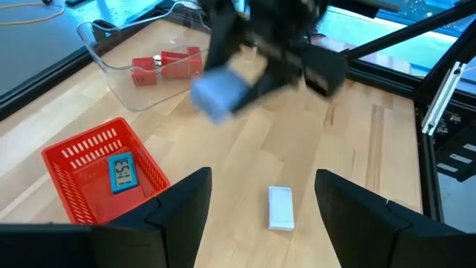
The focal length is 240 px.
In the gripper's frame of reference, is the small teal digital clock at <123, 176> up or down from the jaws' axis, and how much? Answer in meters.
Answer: 0.122 meters down
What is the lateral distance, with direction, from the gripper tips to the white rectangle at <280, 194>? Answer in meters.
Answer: 0.049 meters to the right
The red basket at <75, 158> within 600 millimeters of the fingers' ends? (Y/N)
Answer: Y
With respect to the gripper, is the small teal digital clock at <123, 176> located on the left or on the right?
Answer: left
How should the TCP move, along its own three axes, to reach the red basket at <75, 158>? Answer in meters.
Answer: 0.257 meters to the left, 0.098 meters down, 0.226 meters forward
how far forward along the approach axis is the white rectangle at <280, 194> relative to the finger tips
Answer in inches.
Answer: 8.6 inches
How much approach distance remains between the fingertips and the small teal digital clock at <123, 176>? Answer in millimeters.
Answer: 218 millimeters
